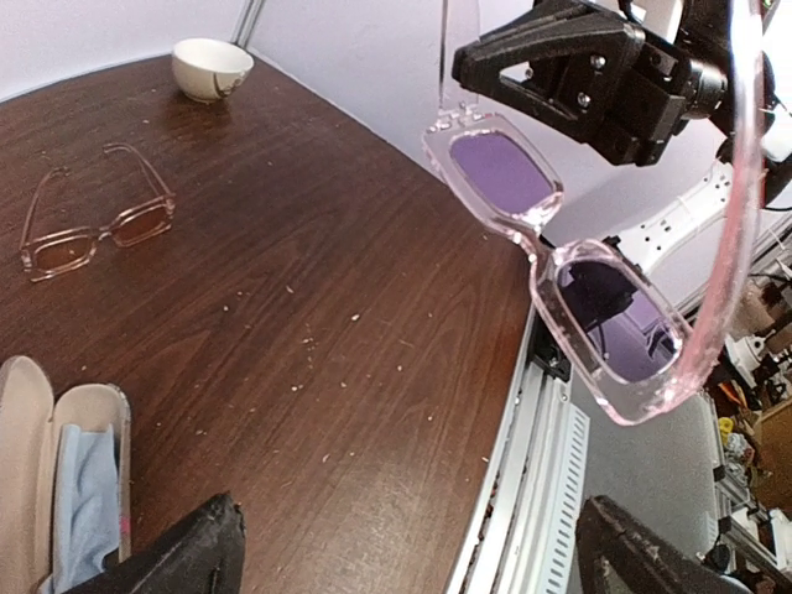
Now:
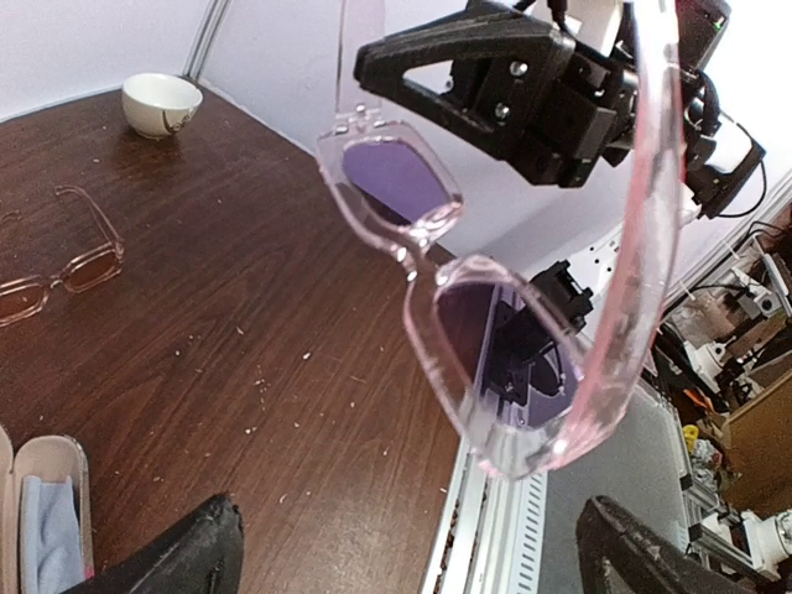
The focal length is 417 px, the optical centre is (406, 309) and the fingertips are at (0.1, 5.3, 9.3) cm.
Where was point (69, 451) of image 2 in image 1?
[112, 399]
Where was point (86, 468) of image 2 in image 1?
[128, 417]
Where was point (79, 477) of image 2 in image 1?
[121, 425]
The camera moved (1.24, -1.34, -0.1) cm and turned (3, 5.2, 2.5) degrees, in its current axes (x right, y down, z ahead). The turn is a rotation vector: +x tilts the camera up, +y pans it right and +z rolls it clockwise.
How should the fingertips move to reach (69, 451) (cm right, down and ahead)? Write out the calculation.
In image 1: (112, 399)
Lens distortion: too large to triangulate
Depth by eye ≈ 19.2 cm
Right of the camera ≈ -21.1 cm
Down from the camera ≈ 8.9 cm
From the fingertips = (right, down, depth) - fingertips = (-21.1, 8.9, 19.2) - (0.1, 5.3, 9.3) = (-21.2, 3.6, 9.9) cm
Between the fingers? no
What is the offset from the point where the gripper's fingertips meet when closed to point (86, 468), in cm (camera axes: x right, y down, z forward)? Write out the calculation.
In image 1: (128, 417)
Lens distortion: too large to triangulate
Depth by eye ≈ 19.0 cm
Right of the camera ≈ -19.6 cm
Down from the camera ≈ 9.7 cm
From the fingertips = (right, down, depth) - fingertips = (-19.6, 9.7, 19.0) - (0.1, 5.3, 9.3) = (-19.7, 4.4, 9.7) cm
Between the fingers? no
